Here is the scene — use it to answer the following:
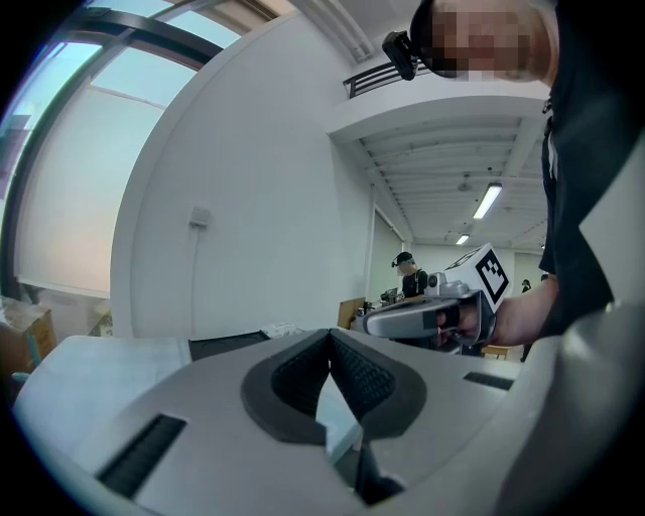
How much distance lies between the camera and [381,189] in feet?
7.304

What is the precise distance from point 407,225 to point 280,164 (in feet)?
11.950

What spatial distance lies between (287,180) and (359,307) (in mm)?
1601

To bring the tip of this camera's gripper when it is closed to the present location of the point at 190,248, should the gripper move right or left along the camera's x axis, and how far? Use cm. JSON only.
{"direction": "left", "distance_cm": 63.9}

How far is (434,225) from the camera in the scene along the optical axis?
10.799 ft

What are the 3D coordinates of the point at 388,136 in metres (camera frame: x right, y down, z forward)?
(0.732, -1.389, 1.402)

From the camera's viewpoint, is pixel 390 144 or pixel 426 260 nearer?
pixel 390 144

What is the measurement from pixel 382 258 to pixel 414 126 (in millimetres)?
2266

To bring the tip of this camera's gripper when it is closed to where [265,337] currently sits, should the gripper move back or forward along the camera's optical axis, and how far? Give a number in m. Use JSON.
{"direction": "forward", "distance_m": 0.369}

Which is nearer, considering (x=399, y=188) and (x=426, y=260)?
(x=399, y=188)

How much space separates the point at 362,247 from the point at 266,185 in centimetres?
139.9

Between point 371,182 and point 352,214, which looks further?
point 371,182

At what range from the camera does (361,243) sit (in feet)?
6.221

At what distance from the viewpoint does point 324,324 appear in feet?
4.539

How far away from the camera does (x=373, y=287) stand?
2610 millimetres

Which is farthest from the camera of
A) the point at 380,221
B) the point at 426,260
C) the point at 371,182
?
the point at 426,260

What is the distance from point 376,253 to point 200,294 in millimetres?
2573

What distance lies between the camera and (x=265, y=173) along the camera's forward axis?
2.791 feet

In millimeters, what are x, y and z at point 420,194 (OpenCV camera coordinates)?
(1690, -1114, 2309)

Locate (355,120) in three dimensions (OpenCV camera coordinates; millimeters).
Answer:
(281, -1262, 1108)

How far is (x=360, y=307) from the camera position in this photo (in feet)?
5.956

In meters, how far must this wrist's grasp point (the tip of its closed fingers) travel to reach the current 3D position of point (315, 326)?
1.317

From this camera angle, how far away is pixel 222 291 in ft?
2.315

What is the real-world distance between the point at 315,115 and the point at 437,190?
2.193 meters

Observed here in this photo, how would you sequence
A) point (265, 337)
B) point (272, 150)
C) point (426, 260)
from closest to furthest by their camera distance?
point (265, 337) < point (272, 150) < point (426, 260)

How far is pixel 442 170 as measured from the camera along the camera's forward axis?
1617mm

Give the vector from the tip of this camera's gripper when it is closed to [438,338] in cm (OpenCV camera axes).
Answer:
(13.7, 5.0, 4.3)
